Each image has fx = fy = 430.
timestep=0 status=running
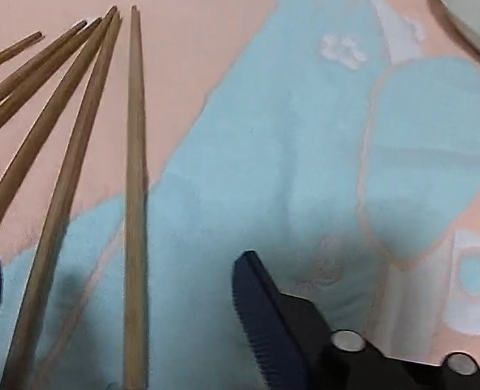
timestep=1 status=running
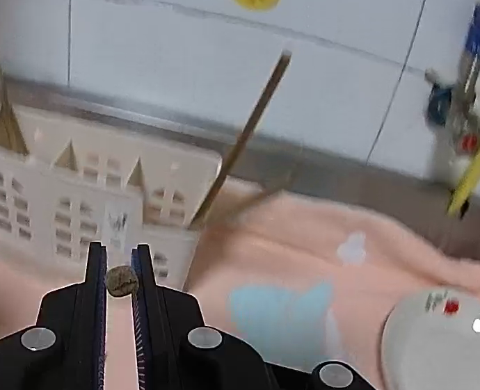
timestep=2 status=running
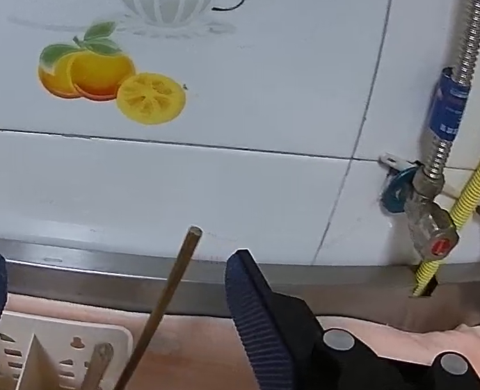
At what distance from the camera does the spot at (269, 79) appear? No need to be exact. 279 millimeters
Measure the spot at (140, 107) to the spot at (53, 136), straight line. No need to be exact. 68 millimeters
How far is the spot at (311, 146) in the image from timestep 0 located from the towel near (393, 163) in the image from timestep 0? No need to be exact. 44 millimeters
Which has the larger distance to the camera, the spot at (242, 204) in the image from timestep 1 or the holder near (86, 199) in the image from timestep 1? The spot at (242, 204) in the image from timestep 1
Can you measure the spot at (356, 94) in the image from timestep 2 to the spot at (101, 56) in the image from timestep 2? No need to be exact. 178 millimeters
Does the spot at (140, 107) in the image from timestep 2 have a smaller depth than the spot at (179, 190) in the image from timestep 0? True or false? False
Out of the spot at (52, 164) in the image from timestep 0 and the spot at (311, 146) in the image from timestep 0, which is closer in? The spot at (52, 164) in the image from timestep 0
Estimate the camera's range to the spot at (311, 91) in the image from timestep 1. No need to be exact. 406 millimeters
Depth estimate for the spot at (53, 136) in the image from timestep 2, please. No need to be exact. 283 millimeters
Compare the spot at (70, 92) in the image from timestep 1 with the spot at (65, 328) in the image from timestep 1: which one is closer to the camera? The spot at (65, 328) in the image from timestep 1
